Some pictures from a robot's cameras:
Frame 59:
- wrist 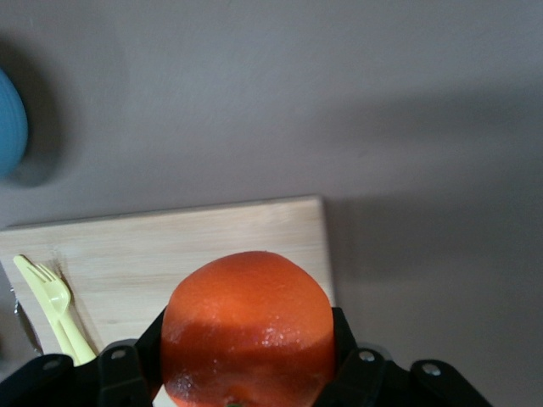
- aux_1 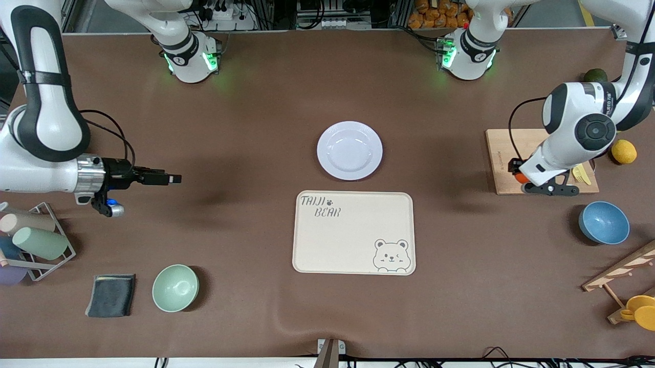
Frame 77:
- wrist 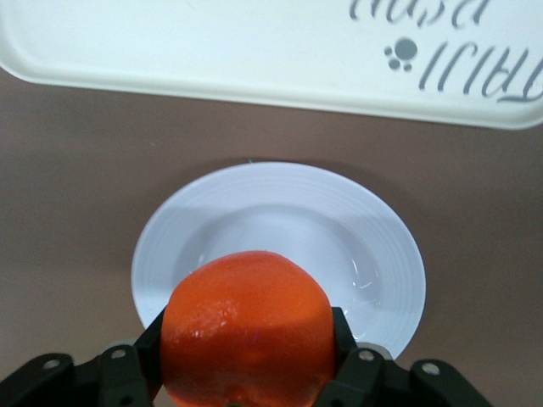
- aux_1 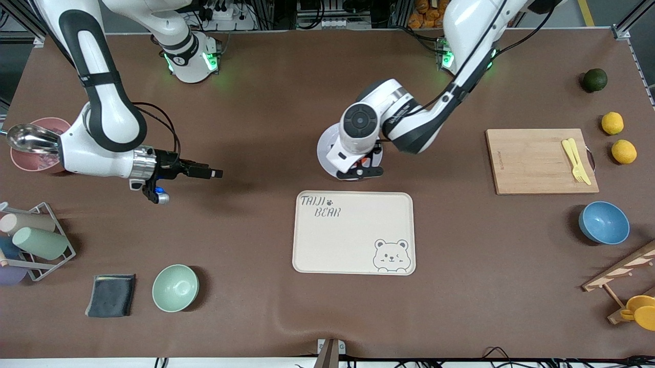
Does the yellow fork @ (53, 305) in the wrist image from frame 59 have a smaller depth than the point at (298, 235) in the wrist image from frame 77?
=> No
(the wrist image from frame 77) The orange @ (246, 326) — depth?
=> ~11.6 centimeters
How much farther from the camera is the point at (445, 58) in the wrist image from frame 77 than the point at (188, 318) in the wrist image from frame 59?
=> 8.5 centimeters
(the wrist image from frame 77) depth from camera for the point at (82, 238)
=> ~27.6 centimeters
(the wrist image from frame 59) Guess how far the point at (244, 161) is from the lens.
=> ~27.1 centimeters
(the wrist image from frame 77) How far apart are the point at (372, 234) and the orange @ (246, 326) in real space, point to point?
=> ~13.9 centimeters
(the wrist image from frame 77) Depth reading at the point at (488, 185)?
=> ~23.6 centimeters
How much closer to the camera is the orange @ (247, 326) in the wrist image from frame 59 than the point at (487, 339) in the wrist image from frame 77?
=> 17.5 centimeters
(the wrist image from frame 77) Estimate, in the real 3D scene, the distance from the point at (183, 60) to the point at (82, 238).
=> ~17.1 centimeters
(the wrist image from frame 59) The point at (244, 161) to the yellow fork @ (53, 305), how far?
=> ~25.1 centimeters
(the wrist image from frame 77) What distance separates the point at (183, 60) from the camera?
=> ~21.5 centimeters
